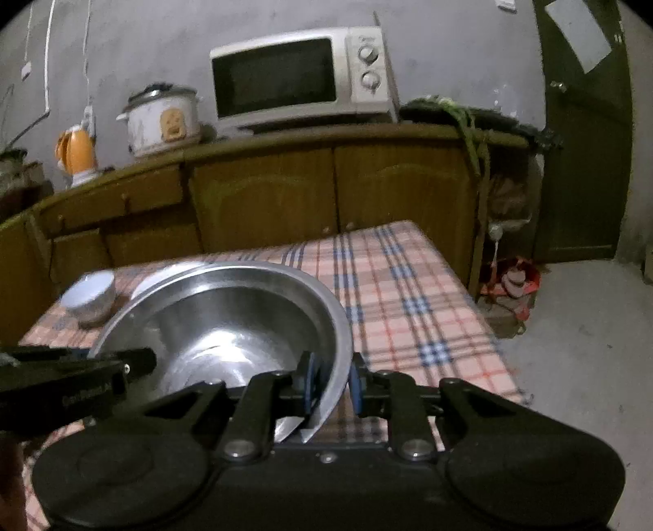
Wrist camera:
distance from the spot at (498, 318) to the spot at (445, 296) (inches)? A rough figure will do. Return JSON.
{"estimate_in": 26}

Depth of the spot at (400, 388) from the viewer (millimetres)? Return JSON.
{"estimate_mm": 87}

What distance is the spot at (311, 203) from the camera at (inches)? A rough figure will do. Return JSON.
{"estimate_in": 29}

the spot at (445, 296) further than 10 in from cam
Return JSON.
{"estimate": true}

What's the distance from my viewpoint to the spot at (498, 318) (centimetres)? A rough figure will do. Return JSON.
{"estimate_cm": 94}

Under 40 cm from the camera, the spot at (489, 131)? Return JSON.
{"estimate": false}

